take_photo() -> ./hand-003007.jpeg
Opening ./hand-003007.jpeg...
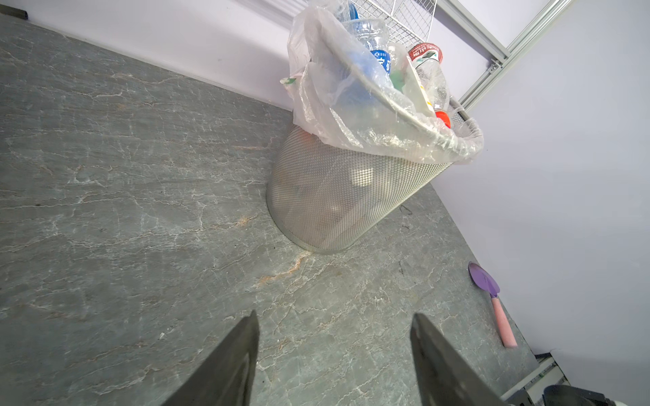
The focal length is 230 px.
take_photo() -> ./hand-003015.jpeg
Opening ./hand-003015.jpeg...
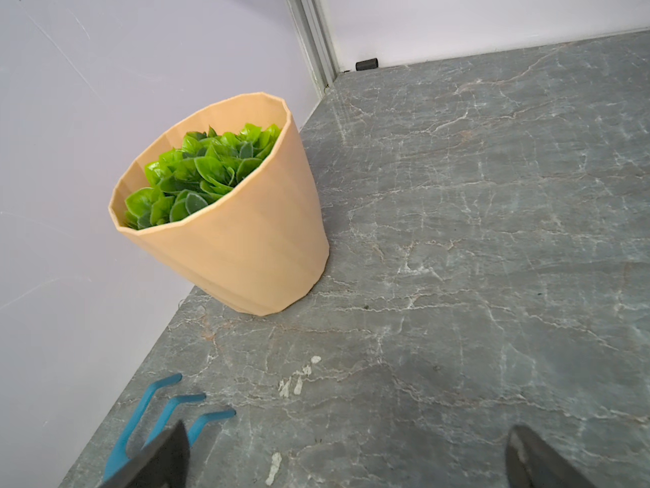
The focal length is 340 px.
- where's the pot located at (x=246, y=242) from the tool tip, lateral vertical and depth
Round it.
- I'd say 2 inches to the left, 0 inches up and 5 inches forward.
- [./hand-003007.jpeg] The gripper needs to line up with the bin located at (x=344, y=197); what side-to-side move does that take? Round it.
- I'd say 1 inch to the right.
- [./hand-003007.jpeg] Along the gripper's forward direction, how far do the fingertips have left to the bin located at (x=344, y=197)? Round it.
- Something like 9 inches.
